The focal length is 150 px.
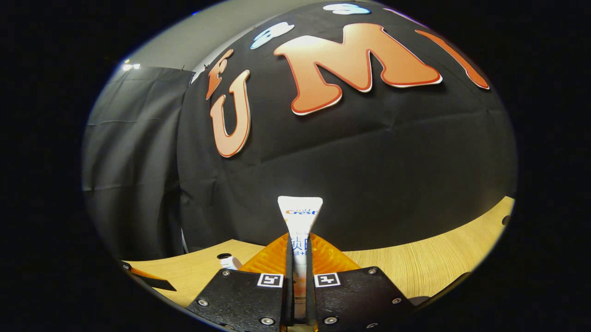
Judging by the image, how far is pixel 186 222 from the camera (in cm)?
58.7

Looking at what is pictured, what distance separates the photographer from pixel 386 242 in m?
0.245

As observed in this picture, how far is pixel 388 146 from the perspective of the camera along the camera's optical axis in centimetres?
22.3

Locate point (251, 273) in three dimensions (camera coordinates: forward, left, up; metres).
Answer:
(0.062, 0.026, -0.068)

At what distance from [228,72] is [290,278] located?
0.759m

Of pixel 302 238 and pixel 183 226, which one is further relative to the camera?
pixel 183 226

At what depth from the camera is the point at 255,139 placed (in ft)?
1.282

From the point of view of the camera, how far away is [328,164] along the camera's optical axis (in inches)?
11.40

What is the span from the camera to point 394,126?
0.694ft

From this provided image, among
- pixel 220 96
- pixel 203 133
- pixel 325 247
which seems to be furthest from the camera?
pixel 203 133

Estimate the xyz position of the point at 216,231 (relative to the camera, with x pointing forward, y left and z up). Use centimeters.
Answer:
(54.2, 36.0, -31.2)

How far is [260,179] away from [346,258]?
0.343m

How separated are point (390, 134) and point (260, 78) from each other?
0.400 meters

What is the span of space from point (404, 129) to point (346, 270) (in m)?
0.259

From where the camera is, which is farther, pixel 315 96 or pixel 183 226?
pixel 183 226

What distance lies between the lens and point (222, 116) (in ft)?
1.587

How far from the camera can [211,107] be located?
546mm

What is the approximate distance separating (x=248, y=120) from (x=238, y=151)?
11.7 cm

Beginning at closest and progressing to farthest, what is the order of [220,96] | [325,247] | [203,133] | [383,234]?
[325,247] → [383,234] → [220,96] → [203,133]

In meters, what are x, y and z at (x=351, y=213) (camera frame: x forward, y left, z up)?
(0.274, -0.110, -0.100)

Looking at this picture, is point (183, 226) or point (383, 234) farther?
point (183, 226)

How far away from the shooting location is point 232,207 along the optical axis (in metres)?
0.490

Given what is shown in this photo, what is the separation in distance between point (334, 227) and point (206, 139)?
64.0 centimetres
